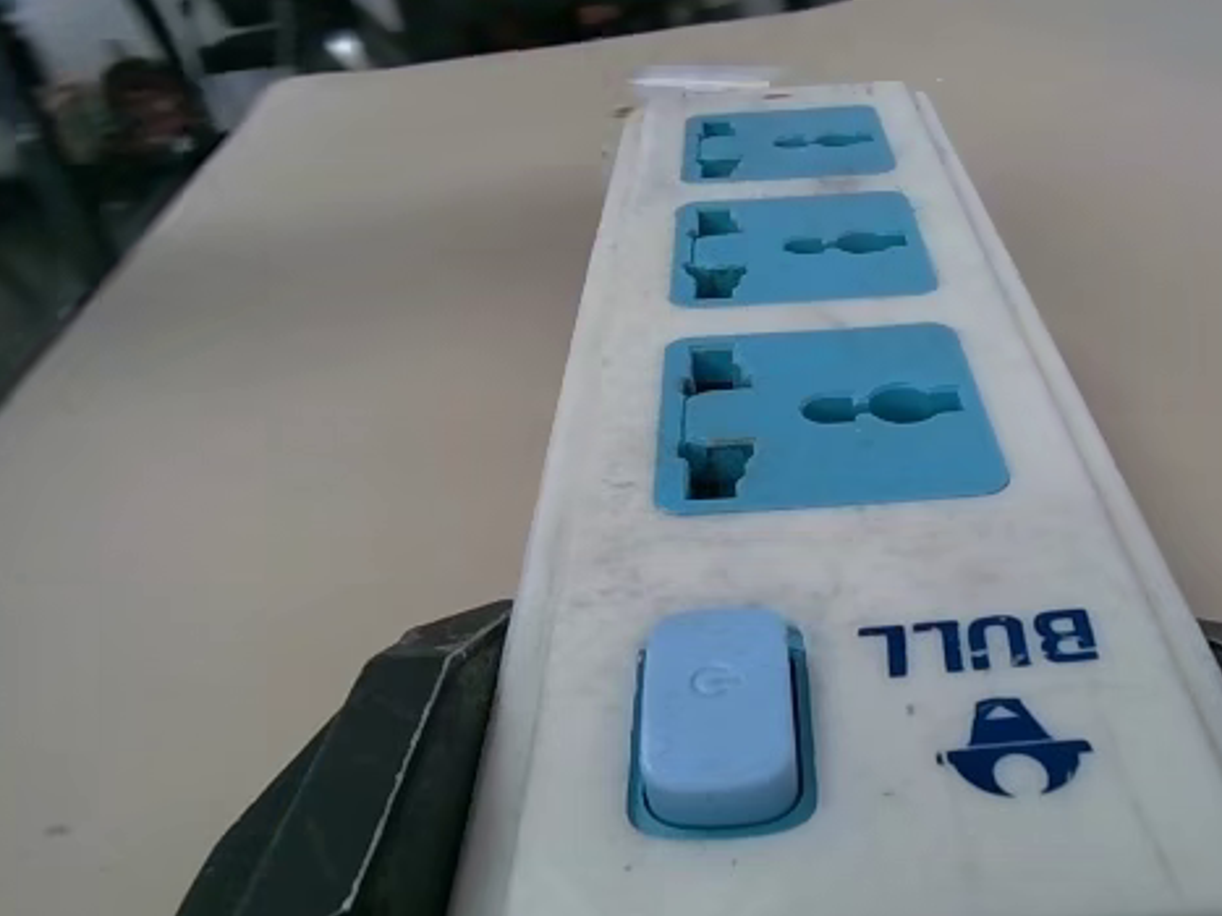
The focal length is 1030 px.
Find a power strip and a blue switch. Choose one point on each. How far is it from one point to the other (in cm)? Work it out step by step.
Power strip: at (877, 783), depth ≈ 7.0 cm
Blue switch: at (720, 765), depth ≈ 6.8 cm
Gap in the image plane ≈ 1.1 cm
Depth gap = 7.0 − 6.8 = 0.2 cm
Straight-line distance = √(gap in the image plane² + depth gap²) = √(1.1² + 0.2²) = 1.1 cm
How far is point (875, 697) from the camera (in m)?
0.075
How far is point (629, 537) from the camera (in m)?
0.091
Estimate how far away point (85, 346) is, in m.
0.290
